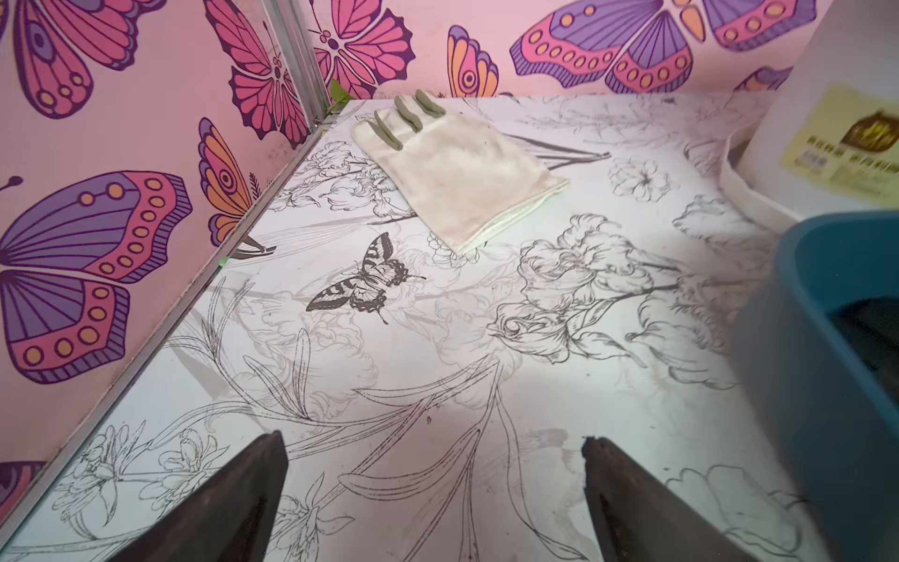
From the fingertips, the distance to the dark blue storage box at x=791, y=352 comes to 16 cm.
